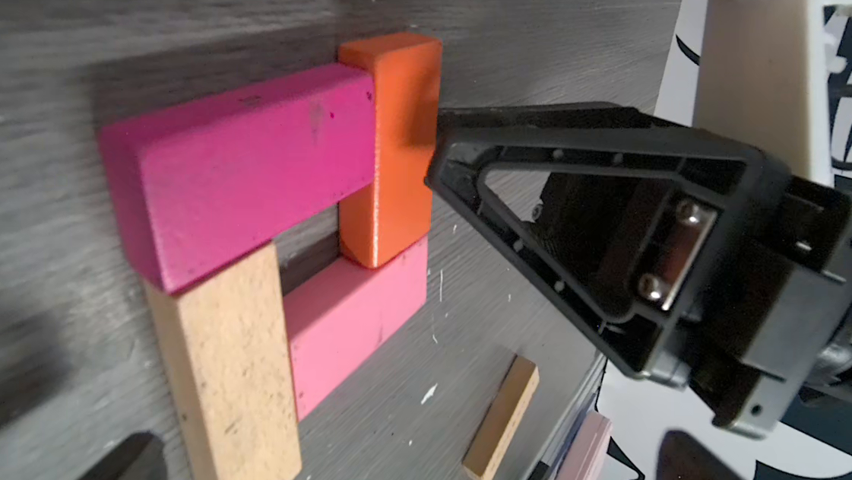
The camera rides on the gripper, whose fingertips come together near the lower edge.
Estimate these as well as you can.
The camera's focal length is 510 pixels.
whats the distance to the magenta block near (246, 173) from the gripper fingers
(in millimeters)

60 mm

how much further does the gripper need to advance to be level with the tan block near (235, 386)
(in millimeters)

23 mm

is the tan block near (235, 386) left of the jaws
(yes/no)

Yes

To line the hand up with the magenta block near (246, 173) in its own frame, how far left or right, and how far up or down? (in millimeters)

31 mm left, then 42 mm up

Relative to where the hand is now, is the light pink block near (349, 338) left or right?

Left

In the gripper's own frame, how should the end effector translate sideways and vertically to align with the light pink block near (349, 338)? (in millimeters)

14 mm left, then 21 mm down

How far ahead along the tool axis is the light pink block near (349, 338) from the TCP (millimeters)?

52 mm

